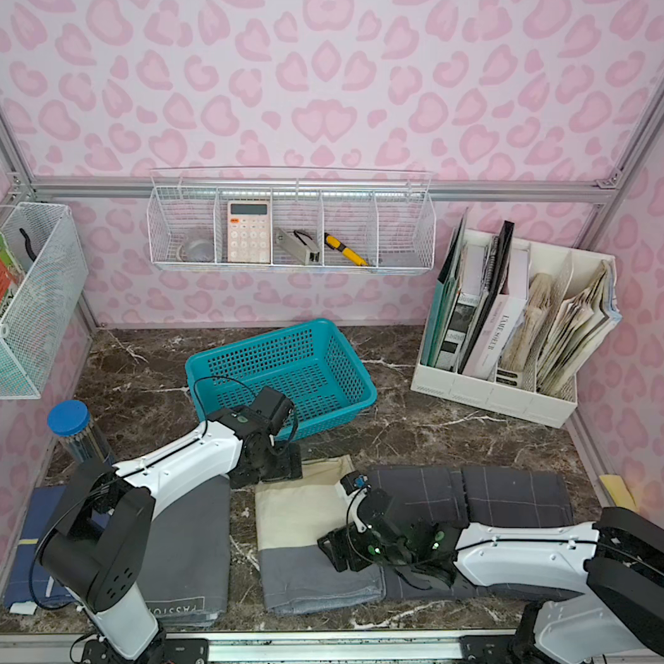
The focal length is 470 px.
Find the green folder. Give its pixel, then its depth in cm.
(445, 295), 89.3 cm
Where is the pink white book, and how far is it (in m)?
(488, 351), 1.010 m
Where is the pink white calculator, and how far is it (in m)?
(248, 242), 0.968 m
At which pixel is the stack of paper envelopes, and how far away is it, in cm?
(573, 330), 94.0 cm
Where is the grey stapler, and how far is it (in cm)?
(302, 250), 91.3 cm
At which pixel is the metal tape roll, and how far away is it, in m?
(199, 252), 0.982 m
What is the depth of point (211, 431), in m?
0.625
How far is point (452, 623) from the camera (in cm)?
78.7
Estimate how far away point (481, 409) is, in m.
1.056
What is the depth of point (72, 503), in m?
0.481
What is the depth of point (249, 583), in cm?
83.2
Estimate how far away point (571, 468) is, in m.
0.967
